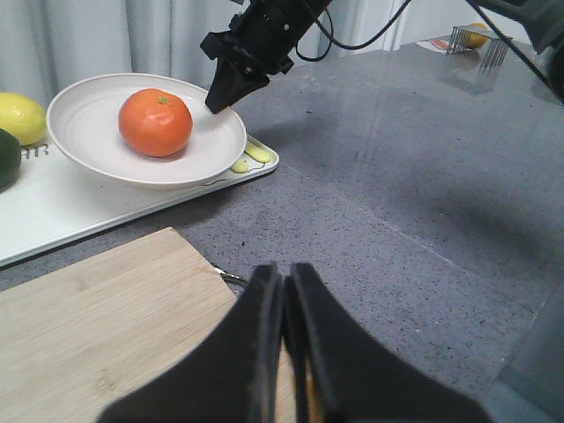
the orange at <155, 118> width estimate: 0.07 meters
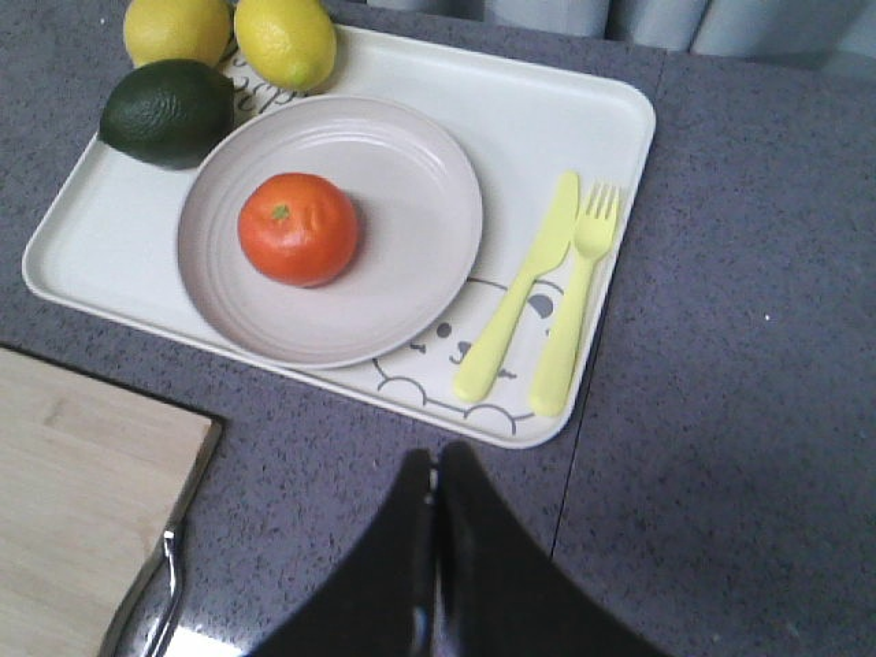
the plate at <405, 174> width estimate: 0.19 meters
